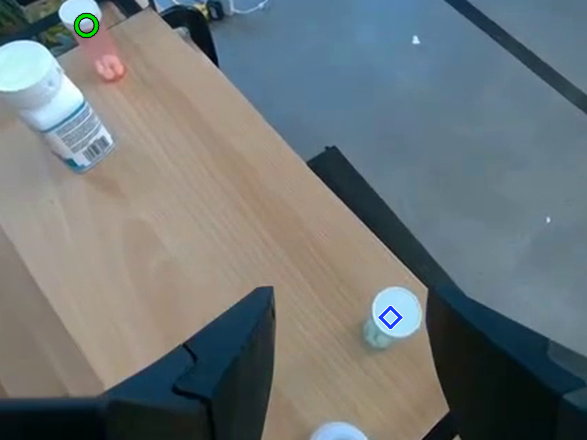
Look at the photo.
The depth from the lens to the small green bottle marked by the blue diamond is 0.23 m.
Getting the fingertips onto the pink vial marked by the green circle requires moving 0.17 m to the left, 0.08 m up and 0.25 m forward.
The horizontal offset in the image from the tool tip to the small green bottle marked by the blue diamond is 0.03 m to the right.
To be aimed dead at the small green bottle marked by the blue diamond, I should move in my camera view down.
